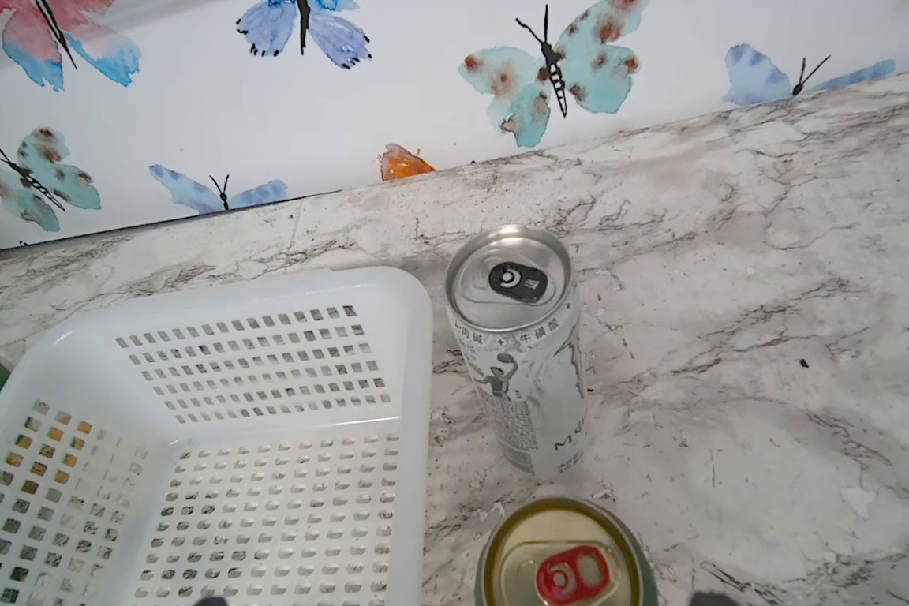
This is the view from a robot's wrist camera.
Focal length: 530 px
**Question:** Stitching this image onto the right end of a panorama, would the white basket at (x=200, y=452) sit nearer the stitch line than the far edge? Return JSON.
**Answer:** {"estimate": "yes"}

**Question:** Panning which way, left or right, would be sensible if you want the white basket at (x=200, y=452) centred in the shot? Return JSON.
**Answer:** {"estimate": "left"}

